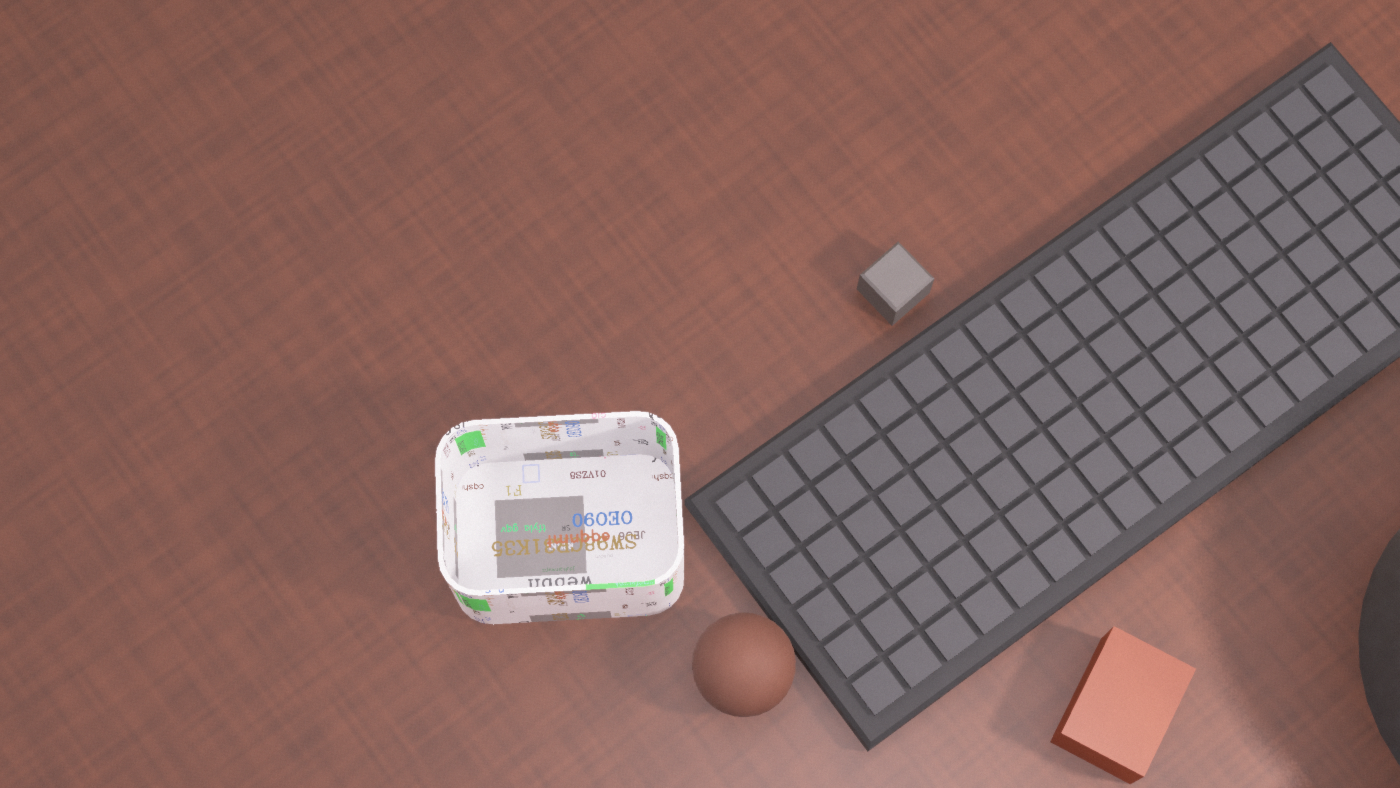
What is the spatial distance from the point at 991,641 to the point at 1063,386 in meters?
0.116

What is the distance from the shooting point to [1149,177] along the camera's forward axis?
101.4 cm

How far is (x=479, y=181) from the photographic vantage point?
1.028m

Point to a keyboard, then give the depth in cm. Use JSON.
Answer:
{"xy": [1076, 401], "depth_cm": 98.7}

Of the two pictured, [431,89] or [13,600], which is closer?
[13,600]

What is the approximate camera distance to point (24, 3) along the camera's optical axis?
105.0 centimetres

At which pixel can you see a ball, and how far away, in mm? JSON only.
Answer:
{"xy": [743, 664], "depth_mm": 928}

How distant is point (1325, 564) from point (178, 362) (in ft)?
1.647

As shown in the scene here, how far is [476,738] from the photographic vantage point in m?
0.962

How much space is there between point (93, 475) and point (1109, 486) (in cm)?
43.5

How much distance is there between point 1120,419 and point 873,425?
105 mm

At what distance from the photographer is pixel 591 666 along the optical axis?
970 mm

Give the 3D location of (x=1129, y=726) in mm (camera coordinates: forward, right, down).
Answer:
(934, 174, 135)

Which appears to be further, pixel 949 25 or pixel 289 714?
pixel 949 25

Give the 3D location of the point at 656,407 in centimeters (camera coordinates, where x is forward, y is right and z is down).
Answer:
(100.0, -1.9, 0.6)

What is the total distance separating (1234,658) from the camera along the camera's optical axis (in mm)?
972

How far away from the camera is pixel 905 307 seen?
0.997 m

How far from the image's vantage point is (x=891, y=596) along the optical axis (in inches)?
37.97
